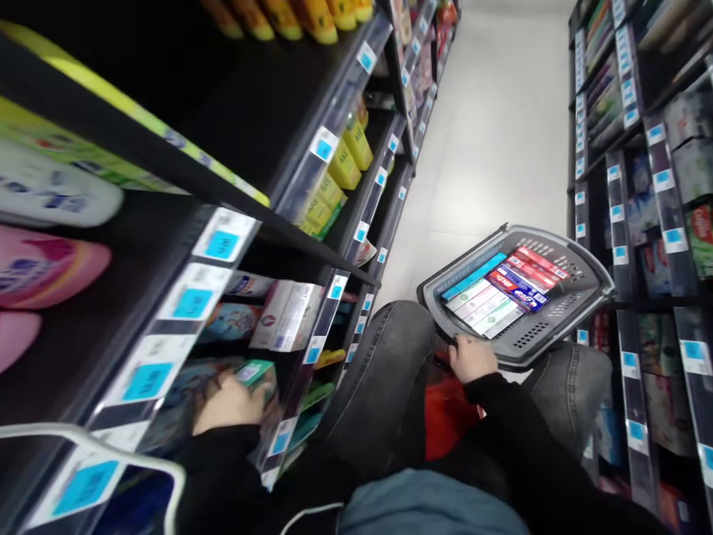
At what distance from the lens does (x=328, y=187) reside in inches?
25.87

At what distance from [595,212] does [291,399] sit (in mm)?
1285

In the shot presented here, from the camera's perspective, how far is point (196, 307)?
0.339 m

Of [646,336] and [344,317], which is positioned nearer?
[646,336]

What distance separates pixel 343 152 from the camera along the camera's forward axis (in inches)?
25.47

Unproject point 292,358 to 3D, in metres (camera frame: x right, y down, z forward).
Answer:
(-0.132, 0.272, 0.616)

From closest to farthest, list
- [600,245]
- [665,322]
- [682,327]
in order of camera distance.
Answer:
[682,327] → [665,322] → [600,245]

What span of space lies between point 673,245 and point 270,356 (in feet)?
3.331

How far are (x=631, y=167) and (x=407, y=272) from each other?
3.214 ft

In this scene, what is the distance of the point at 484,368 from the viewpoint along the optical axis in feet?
1.116

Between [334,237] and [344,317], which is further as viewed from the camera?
[344,317]

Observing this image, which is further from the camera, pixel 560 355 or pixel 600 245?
pixel 600 245

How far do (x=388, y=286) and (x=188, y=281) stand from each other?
772 millimetres

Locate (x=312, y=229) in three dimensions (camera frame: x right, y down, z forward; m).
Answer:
(-0.102, -0.130, 0.682)

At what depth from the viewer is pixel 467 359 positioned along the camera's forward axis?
1.184 ft

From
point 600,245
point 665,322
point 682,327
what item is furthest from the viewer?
point 600,245

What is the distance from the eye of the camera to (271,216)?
42.6cm

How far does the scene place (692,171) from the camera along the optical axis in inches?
13.46

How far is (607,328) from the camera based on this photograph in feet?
1.918

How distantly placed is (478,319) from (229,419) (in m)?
0.650

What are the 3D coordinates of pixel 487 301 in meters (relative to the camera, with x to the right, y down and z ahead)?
(0.445, 0.159, 0.739)

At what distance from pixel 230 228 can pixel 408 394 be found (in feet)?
1.278

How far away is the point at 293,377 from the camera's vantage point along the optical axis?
612 mm
